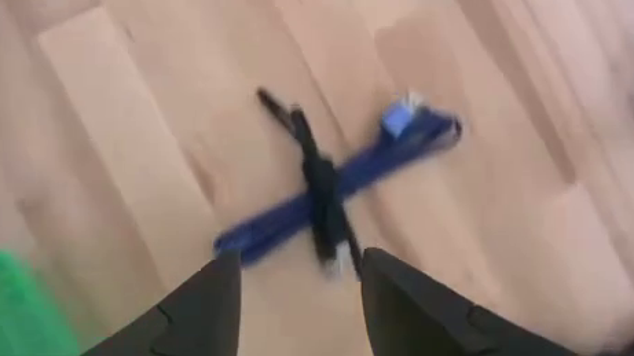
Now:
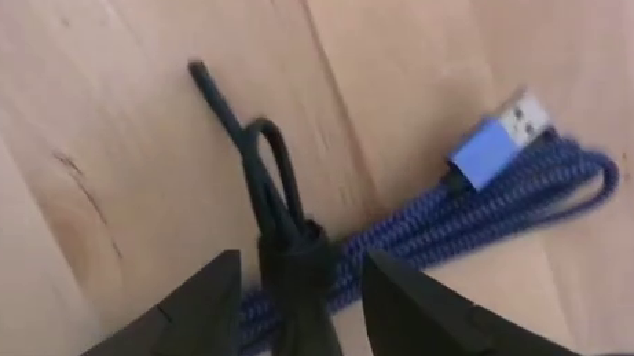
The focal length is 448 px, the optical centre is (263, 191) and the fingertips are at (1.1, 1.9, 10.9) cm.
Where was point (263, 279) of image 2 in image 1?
[304, 181]
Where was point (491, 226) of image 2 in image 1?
[406, 154]
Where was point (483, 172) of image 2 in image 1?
[398, 129]
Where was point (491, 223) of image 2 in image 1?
[406, 153]
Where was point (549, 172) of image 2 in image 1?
[428, 125]
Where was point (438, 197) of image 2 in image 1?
[378, 142]
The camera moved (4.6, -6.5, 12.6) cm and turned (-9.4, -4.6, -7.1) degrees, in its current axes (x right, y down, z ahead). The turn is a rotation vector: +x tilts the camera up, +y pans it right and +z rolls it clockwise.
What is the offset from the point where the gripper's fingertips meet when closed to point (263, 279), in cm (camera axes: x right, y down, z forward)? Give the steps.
Same point in image 1: (304, 181)
Lens distortion: small
Corrected for the turn = (304, 181) rotated by (9.4, 4.6, 7.1) degrees = (347, 114)
Shift in y = 114 - 279 = -165 px
Pixels from centre = 114 - 191 = -77 px
Depth = (focal length * move down - pixels from centre * move ahead) / shift = (448 * (-6.5) - (-77) * 12.6) / (-165) = (-2912 - (-970.2)) / (-165) = -1941.8 / (-165) = 11.8 cm
Right of the camera = (x - centre x) * depth / focal length = (263 - 263) * 11.8 / 448 = 0.0 cm
Down from the camera = (y - centre y) * depth / focal length = (279 - 191) * 11.8 / 448 = 2.3 cm
From the fingertips = (right, down, depth) - fingertips = (0.0, 2.3, 11.8) - (1.1, 1.9, 10.9) = (-1.1, 0.4, 0.9) cm
Between the fingers? maybe
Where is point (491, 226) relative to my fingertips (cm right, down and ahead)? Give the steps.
Same point in image 1: (406, 154)
Lens distortion: small
Corrected for the turn = (406, 154) rotated by (9.4, 4.6, 7.1) degrees = (459, 98)
Shift in y = 98 - 226 = -128 px
Pixels from centre = 98 - 191 = -93 px
Depth = (focal length * move down - pixels from centre * move ahead) / shift = (448 * (-6.5) - (-93) * 12.6) / (-128) = (-2912 - (-1171.8)) / (-128) = -1740.2 / (-128) = 13.6 cm
Right of the camera = (x - centre x) * depth / focal length = (491 - 263) * 13.6 / 448 = 6.9 cm
Down from the camera = (y - centre y) * depth / focal length = (226 - 191) * 13.6 / 448 = 1.1 cm
From the fingertips = (right, down, depth) - fingertips = (6.9, 1.1, 13.6) - (1.1, 1.9, 10.9) = (5.8, -0.8, 2.7) cm
Between the fingers? no
